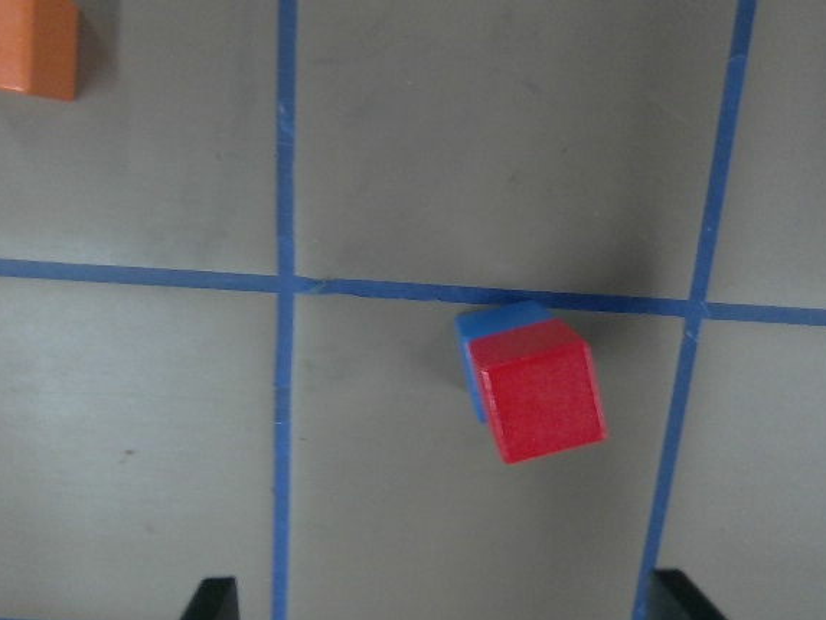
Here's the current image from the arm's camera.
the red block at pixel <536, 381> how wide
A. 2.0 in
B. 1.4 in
A. 2.0 in
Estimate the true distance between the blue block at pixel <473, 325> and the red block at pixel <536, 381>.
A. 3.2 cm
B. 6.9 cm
B. 6.9 cm
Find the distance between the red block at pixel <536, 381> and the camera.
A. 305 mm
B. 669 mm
A. 305 mm
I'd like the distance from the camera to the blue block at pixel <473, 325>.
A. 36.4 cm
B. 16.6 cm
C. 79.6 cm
A. 36.4 cm
